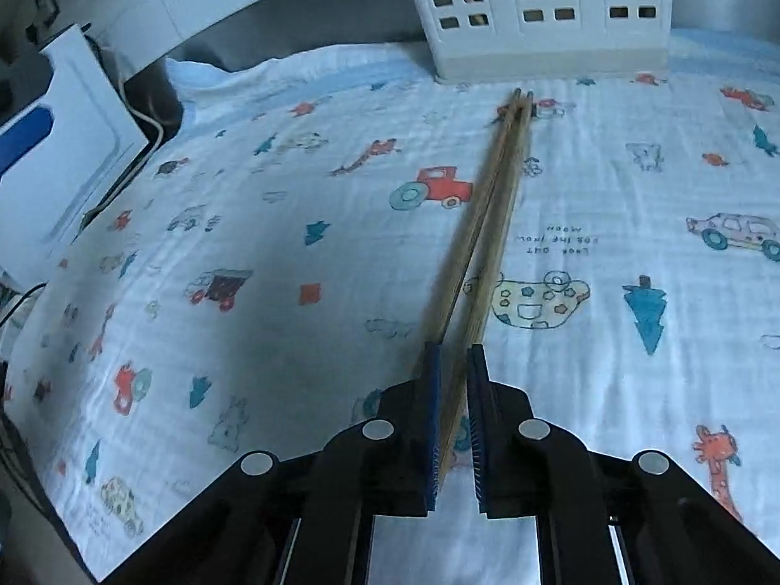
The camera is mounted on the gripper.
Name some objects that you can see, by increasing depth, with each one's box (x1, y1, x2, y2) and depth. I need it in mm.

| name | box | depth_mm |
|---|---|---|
| wooden chopstick | [439, 93, 533, 487] | 129 |
| wooden chopstick | [424, 88, 522, 344] | 168 |

